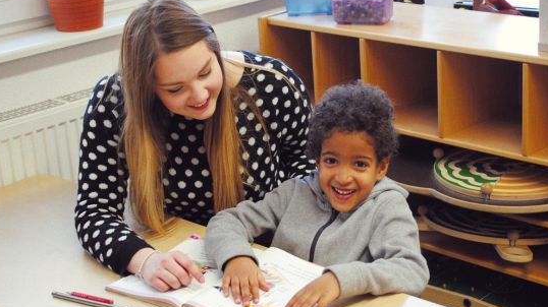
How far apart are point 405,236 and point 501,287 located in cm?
92

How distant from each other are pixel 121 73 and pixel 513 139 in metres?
1.00

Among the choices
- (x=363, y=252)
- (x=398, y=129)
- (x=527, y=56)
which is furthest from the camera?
(x=398, y=129)

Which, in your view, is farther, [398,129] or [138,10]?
[398,129]

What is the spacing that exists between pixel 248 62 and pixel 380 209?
46cm

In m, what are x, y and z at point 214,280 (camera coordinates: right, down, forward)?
(-0.11, 0.23, 1.50)

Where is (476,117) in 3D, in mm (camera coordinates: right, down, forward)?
(537, -96, 2211)

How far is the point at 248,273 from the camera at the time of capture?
1.44 metres

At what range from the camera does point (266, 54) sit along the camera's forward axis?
253 centimetres

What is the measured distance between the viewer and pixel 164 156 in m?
1.74

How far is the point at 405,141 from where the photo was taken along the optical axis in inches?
95.7

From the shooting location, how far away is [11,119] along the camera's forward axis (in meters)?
2.10

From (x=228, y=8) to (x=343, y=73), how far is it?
46 centimetres

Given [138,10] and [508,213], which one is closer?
[138,10]

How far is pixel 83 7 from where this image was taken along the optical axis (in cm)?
225

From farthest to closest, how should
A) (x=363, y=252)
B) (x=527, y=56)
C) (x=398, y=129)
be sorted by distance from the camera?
(x=398, y=129) → (x=527, y=56) → (x=363, y=252)

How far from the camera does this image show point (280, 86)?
5.92ft

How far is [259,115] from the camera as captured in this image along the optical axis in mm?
1802

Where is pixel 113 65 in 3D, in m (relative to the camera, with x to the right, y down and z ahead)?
(-0.46, -0.25, 2.38)

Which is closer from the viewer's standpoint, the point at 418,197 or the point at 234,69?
the point at 234,69

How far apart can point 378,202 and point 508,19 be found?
3.01 ft

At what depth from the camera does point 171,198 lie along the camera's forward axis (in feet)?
5.95

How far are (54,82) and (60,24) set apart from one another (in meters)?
0.17
